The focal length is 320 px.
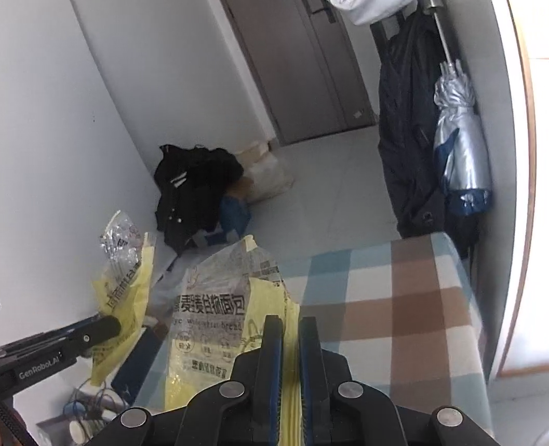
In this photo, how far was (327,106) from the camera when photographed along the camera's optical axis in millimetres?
2432

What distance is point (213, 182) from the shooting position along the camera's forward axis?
1.409 m

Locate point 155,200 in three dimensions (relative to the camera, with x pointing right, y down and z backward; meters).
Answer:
(-0.569, -0.114, -1.459)

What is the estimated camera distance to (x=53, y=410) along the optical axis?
30.83 inches

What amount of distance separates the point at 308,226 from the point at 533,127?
1.227 m

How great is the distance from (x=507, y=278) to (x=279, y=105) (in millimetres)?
2456

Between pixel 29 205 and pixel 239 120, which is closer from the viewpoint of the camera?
pixel 29 205

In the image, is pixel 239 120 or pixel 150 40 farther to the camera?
pixel 239 120

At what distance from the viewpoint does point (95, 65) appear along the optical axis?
46.25 inches

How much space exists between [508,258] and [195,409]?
0.428 meters

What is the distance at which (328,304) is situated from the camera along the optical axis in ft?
1.363

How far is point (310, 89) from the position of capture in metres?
2.394

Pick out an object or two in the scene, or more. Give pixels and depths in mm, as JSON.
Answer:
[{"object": "table", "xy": [418, 298], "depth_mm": 357}]

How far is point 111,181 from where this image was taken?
1.242 metres

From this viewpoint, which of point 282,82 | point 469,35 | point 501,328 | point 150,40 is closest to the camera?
point 469,35

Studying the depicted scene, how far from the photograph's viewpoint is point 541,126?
22.9 centimetres

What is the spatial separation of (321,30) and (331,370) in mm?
2518

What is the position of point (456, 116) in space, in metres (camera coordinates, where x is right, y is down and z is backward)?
(0.253, -0.155, -0.380)
